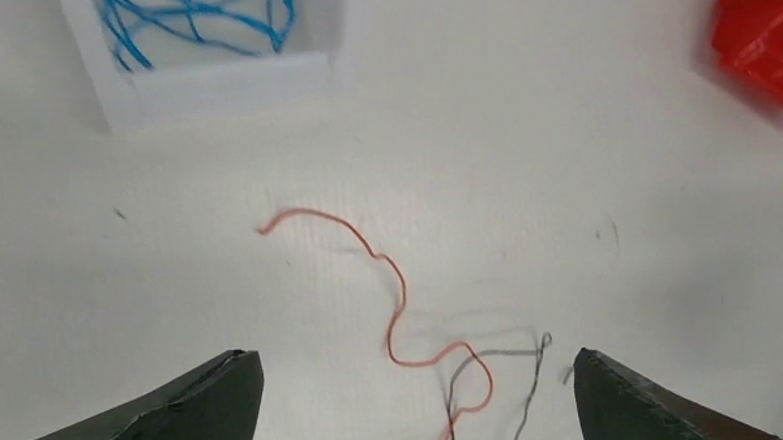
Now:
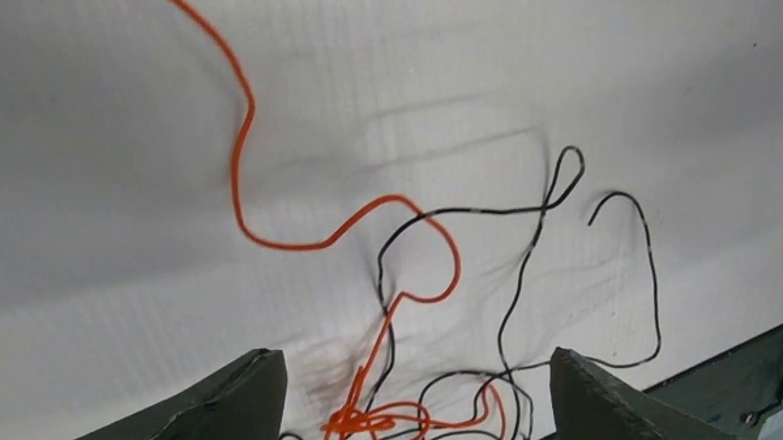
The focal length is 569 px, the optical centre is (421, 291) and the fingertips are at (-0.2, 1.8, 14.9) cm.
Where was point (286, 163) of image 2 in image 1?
[412, 332]
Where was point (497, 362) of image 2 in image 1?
out of view
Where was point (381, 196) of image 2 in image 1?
[455, 342]
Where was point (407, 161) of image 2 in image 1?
[467, 333]
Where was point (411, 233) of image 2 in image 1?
[468, 367]
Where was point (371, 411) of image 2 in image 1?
out of view
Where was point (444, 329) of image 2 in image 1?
out of view
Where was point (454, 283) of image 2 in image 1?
[488, 399]
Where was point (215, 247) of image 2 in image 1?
[373, 372]
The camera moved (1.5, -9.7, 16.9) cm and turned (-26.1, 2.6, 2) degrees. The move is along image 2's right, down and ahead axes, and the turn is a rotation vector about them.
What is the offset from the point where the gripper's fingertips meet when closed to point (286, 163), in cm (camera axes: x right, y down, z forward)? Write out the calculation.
Match in image 1: (412, 332)
Lens distortion: small
With the camera's turn undone = (412, 332) rotated by (26.1, -2.6, -2) degrees = (381, 62)
Disparity in y = 62 - 163 = -101 px
Pixels from centre = 62 - 291 = -229 px
Depth = (focal length · move down - pixels from centre · move ahead) / disparity = (569 · (-9.7) - (-229) · 16.9) / (-101) = (-5519.3 - (-3870.1)) / (-101) = -1649.2 / (-101) = 16.3 cm
Right of the camera = (x - centre x) · depth / focal length = (286 - 421) · 16.3 / 569 = -3.9 cm
Down from the camera = (y - centre y) · depth / focal length = (163 - 291) · 16.3 / 569 = -3.7 cm
From the fingertips = (right, down, depth) - fingertips = (-3.9, -3.7, 16.3) - (-0.2, 1.8, 14.9) = (-3.7, -5.5, 1.4) cm
If I closed now, would that point be between the fingertips? no
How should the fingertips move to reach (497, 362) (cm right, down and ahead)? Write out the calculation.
Match in image 1: out of view, so can't triangulate
Depth by eye ≈ 25.3 cm
Right of the camera = (x - centre x) · depth / focal length = (497 - 421) · 25.3 / 569 = 3.4 cm
Down from the camera = (y - centre y) · depth / focal length = (362 - 291) · 25.3 / 569 = 3.2 cm
From the fingertips = (right, down, depth) - fingertips = (3.4, 3.2, 25.3) - (-0.2, 1.8, 14.9) = (3.6, 1.4, 10.4) cm
If I closed now, would that point be between the fingertips? no
